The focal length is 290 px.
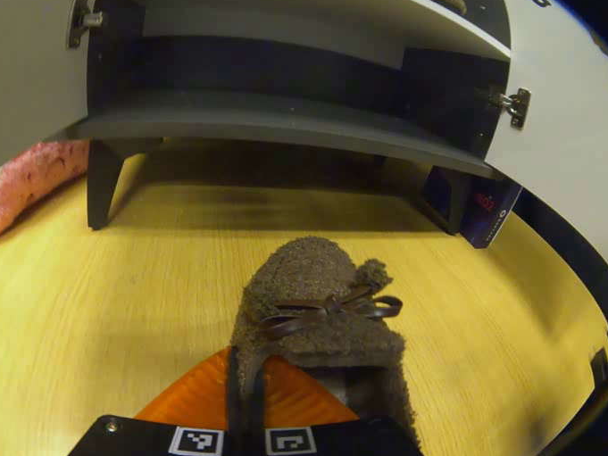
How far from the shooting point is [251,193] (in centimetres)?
33.3

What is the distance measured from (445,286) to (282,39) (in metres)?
0.434

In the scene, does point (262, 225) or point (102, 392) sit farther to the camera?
point (262, 225)

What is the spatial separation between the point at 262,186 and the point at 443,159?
0.215m

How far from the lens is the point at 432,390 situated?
0.584 ft

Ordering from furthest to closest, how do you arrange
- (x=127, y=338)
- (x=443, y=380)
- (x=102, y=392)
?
(x=443, y=380) → (x=127, y=338) → (x=102, y=392)

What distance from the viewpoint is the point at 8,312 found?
0.121m

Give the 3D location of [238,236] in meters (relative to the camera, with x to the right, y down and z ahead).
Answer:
(-0.062, 0.010, 0.266)

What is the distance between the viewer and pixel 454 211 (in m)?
0.345

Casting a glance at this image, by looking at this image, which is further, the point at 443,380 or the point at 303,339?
the point at 443,380

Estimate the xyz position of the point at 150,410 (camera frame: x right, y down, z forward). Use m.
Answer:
(-0.048, 0.071, 0.067)

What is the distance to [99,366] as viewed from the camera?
127 mm

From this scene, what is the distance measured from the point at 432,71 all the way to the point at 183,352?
496 millimetres

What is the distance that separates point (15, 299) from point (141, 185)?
0.697 feet

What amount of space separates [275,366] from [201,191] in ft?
0.856

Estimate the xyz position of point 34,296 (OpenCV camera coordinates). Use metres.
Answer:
(-0.209, 0.063, 0.143)

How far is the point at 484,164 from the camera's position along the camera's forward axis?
0.262 meters

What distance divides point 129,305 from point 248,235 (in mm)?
135

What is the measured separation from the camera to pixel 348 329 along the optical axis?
127 mm

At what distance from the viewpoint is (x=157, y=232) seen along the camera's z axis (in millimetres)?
243

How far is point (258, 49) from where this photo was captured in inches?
13.77

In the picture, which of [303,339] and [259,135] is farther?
[259,135]

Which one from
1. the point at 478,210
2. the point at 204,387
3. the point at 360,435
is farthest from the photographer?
the point at 478,210
